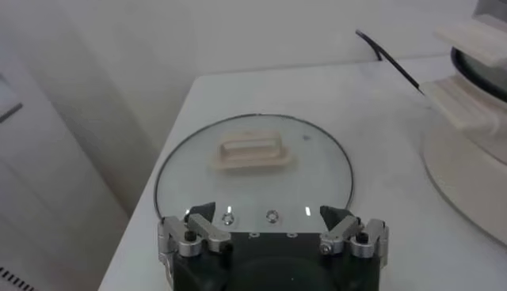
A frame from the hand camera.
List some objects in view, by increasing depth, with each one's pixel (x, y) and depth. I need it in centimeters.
glass pot lid: [261, 173]; 36.1 cm
white cabinet: [62, 227]; 53.0 cm
black power cord: [379, 53]; 60.5 cm

